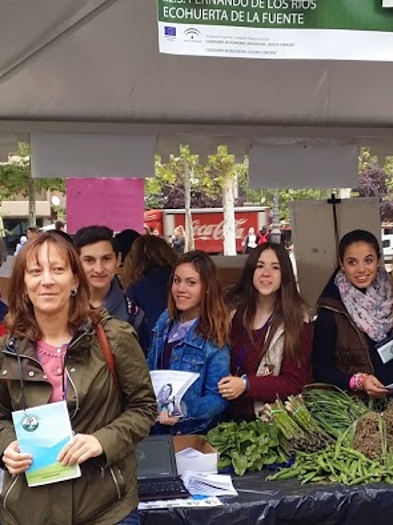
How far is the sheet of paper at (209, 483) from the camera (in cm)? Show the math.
Endpoints: (183, 483), (233, 485)
Physical size: about 17.3 cm
Size in the image = sqrt((233 - 183)^2 + (485 - 483)^2) = 50 px
Focal length: about 820 px
Distance = focal length * physical size / size in the image = 820 * 17.3 / 50 = 283.7 cm
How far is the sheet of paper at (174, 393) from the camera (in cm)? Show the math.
Endpoints: (150, 376), (199, 376)
Physical size: about 17.6 cm
Size in the image = 199 - 150 = 49 px
Distance = focal length * physical size / size in the image = 820 * 17.6 / 49 = 294.5 cm
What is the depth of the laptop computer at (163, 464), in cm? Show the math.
Endpoints: (163, 435), (163, 500)
Physical size: about 22.3 cm
Size in the image = 500 - 435 = 65 px
Distance = focal length * physical size / size in the image = 820 * 22.3 / 65 = 281.3 cm
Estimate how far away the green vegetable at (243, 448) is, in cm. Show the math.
Endpoints: (211, 443), (283, 443)
Physical size: about 26.1 cm
Size in the image = 283 - 211 = 72 px
Distance = focal length * physical size / size in the image = 820 * 26.1 / 72 = 297.2 cm
